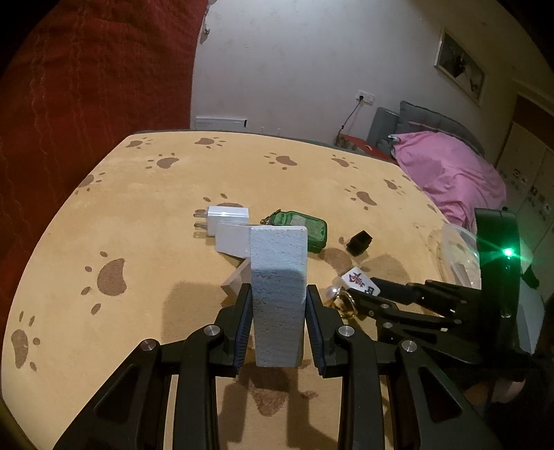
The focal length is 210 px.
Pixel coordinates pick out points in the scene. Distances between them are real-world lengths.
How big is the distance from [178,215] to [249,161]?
0.18 m

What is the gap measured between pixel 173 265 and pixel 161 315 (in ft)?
0.18

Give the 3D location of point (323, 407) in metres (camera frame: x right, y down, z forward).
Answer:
(0.035, 0.133, 0.123)

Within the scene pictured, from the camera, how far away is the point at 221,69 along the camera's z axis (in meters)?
1.17

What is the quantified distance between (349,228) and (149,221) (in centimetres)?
26.1

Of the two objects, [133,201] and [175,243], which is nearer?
[175,243]

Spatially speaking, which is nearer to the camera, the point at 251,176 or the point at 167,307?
the point at 167,307

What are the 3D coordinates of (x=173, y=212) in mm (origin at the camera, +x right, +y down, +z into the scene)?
(-128, -28, 240)

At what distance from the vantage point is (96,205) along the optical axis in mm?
217

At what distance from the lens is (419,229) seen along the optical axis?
1.101 ft

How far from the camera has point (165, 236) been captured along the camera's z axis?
21.0cm

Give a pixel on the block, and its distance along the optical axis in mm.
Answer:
[279, 294], 109 mm

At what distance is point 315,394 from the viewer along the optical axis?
131mm

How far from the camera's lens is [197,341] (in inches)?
2.68

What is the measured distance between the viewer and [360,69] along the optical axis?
4.142ft

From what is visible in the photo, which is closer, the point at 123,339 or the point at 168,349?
the point at 168,349

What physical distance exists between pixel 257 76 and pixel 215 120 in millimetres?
476

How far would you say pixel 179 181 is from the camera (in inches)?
11.24
